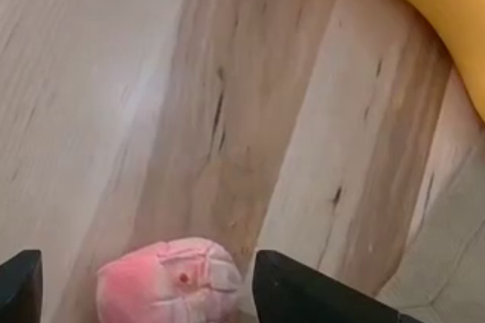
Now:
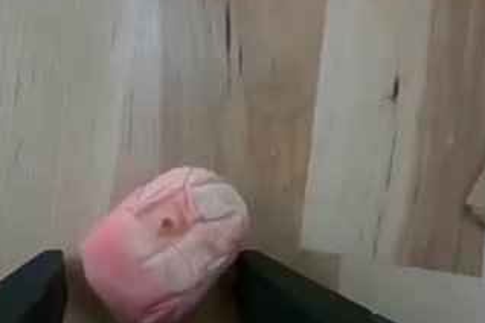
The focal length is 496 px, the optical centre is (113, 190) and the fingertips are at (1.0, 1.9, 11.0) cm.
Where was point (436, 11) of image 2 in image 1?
[380, 143]
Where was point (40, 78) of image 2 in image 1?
[54, 110]
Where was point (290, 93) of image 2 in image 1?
[255, 178]
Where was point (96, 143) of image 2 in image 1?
[89, 178]
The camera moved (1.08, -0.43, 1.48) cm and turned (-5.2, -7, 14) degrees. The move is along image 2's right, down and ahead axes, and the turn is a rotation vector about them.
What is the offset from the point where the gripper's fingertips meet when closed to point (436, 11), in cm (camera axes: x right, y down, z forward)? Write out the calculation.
Same point in image 1: (380, 143)
Lens distortion: small
Without the rotation = (380, 143) rotated by (5.2, 7, -14) degrees = (442, 14)
Shift in x = 442 - 436 = 6 px, too small to triangulate
Estimated depth: about 11.6 cm
Right of the camera = (x - centre x) * depth / focal length = (436 - 113) * 11.6 / 496 = 7.6 cm
Down from the camera = (y - centre y) * depth / focal length = (11 - 190) * 11.6 / 496 = -4.2 cm
From the fingertips = (right, down, depth) - fingertips = (7.6, -4.2, 11.6) - (1.0, 1.9, 11.0) = (6.6, -6.1, 0.6) cm
Between the fingers? no
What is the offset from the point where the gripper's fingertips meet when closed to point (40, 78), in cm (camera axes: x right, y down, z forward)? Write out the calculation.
Same point in image 1: (54, 110)
Lens distortion: small
Without the rotation = (54, 110) rotated by (5.2, 7, -14) degrees = (91, 74)
Shift in x = 91 - 40 = 51 px
Pixels from centre = 91 - 113 = -22 px
Depth = (focal length * move right - pixels from centre * move ahead) / shift = (496 * 1.08 - (-22) * 1.48) / 51 = (535.68 - (-32.56)) / 51 = 568.24 / 51 = 11.1 cm
Right of the camera = (x - centre x) * depth / focal length = (40 - 113) * 11.1 / 496 = -1.6 cm
Down from the camera = (y - centre y) * depth / focal length = (78 - 190) * 11.1 / 496 = -2.5 cm
From the fingertips = (right, down, depth) - fingertips = (-1.6, -2.5, 11.1) - (1.0, 1.9, 11.0) = (-2.6, -4.4, 0.1) cm
Between the fingers? no
